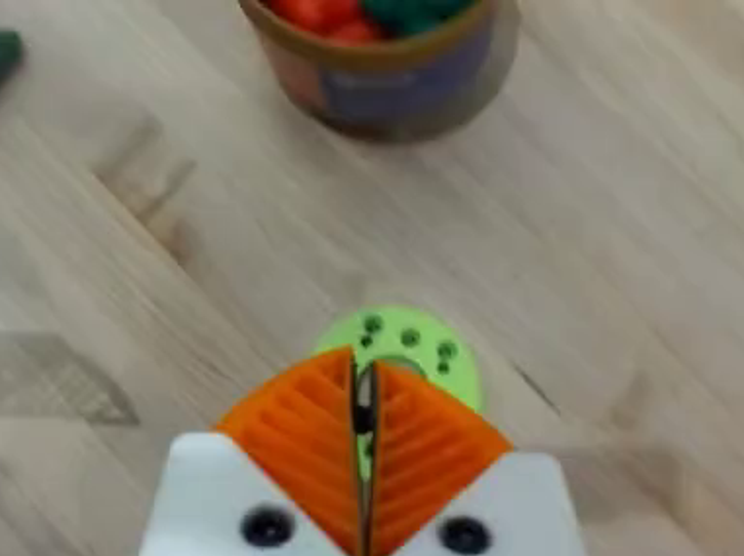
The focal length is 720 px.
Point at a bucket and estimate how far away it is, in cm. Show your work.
Pixel: (370, 86)
Endpoints: (272, 65), (483, 65)
Apparent span = 483 − 272 = 211 px
Actual span ≈ 10.6 cm
Distance from the camera = focal length × actual span / apparent span = 720 × 10.6 / 211 = 36.2 cm
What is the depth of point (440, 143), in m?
0.395
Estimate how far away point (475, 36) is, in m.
0.322
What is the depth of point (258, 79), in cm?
40.5
